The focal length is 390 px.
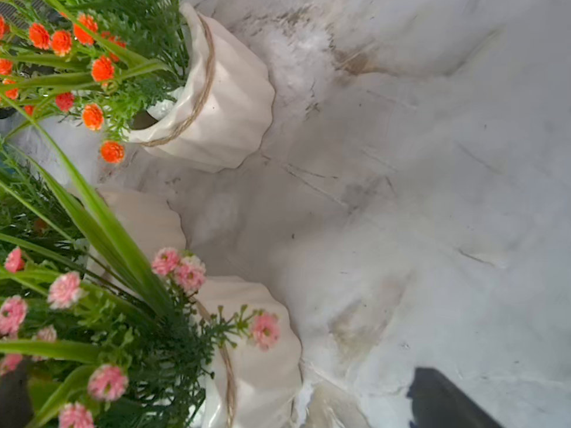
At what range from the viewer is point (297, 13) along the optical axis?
0.877ft

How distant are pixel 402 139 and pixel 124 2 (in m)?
0.160

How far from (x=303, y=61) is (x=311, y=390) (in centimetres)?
19.0

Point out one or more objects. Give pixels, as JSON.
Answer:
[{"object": "neighbour pot", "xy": [143, 219]}]

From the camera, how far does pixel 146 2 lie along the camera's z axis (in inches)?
6.42

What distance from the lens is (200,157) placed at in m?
0.245

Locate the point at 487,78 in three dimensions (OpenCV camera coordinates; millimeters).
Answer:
(101, -66, 214)

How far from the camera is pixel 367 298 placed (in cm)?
23.1

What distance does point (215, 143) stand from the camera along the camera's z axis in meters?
0.238

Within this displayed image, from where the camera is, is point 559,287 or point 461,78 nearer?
point 559,287

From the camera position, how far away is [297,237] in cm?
25.3

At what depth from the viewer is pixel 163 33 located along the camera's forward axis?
0.575 ft

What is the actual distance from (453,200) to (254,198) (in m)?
0.118

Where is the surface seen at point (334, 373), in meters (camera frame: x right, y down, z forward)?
(0.025, 0.081, 0.235)

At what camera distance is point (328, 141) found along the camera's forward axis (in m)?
0.249

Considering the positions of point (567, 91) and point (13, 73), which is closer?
point (13, 73)

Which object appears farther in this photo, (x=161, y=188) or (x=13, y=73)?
(x=161, y=188)

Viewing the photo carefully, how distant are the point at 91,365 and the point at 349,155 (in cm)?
17.8
